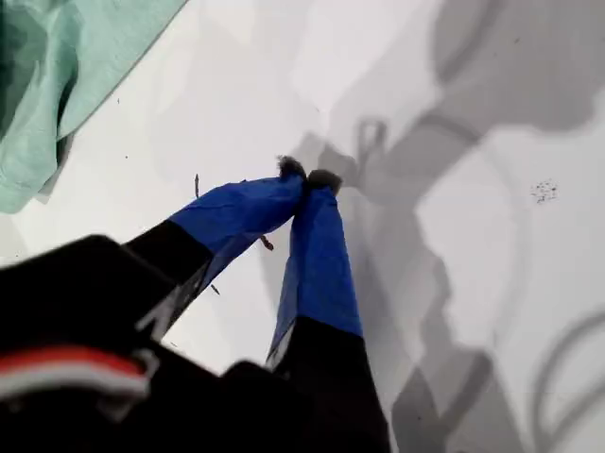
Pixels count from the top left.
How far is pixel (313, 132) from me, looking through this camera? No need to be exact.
0.20 m
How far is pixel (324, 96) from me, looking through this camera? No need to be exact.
0.19 m
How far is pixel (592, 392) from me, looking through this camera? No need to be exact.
0.16 m
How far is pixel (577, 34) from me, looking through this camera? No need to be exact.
0.15 m
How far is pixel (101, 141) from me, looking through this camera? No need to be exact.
0.27 m
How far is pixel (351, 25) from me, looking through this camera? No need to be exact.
0.18 m
